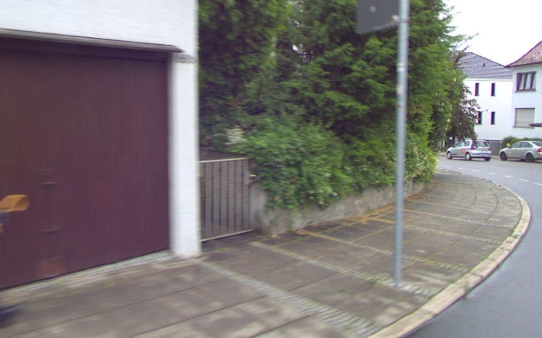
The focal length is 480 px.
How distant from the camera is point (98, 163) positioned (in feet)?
15.2

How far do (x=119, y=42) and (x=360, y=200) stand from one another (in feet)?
19.7

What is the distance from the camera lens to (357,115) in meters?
8.83

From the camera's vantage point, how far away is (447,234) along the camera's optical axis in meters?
8.13

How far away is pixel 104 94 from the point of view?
4.66m

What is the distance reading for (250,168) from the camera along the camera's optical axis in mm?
6813

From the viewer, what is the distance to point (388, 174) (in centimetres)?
988

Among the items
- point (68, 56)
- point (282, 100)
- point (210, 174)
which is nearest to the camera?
point (68, 56)

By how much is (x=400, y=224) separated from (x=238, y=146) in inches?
128

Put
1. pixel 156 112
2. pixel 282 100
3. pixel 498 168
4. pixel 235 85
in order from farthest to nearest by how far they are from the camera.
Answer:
1. pixel 498 168
2. pixel 282 100
3. pixel 235 85
4. pixel 156 112

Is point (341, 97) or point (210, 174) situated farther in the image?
point (341, 97)

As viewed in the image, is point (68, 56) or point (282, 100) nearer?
point (68, 56)

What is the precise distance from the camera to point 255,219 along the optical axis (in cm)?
682

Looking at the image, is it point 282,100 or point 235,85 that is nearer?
point 235,85

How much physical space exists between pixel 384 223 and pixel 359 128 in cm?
166

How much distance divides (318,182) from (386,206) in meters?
3.50

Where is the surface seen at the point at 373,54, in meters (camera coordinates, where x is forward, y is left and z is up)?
(7.97, -1.61, 1.77)

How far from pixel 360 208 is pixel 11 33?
23.0 feet

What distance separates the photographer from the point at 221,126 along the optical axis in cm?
765

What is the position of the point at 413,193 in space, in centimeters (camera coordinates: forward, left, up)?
(1272, -348, -58)

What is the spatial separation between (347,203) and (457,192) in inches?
259

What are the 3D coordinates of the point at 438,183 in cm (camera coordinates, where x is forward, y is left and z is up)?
(1674, -535, -43)

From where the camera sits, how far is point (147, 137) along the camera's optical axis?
5.09 m
